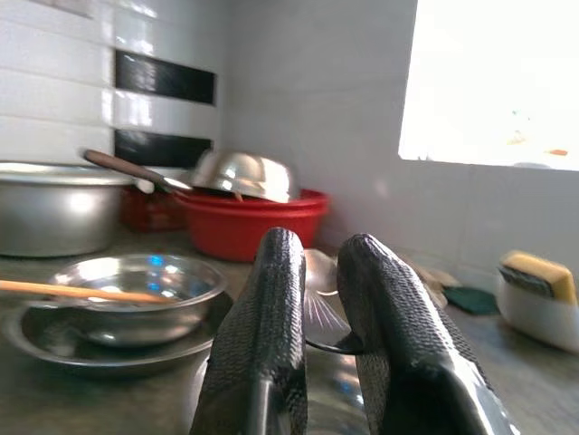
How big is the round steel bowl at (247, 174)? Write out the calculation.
Actual size ≈ 17.2 cm
Edge pixels: (197, 165), (295, 183)
Apparent size = √((295 - 197)² + (183 - 165)²) = 100 px
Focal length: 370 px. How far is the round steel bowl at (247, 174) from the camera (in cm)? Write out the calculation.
Distance = focal length × actual size / apparent size = 370 × 17.2 / 100 = 63.6 cm
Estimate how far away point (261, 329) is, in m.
0.061
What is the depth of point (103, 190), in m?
0.547
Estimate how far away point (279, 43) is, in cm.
85.2
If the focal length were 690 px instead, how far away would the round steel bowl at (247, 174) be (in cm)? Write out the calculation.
Distance = focal length × actual size / apparent size = 690 × 17.2 / 100 = 118.7 cm
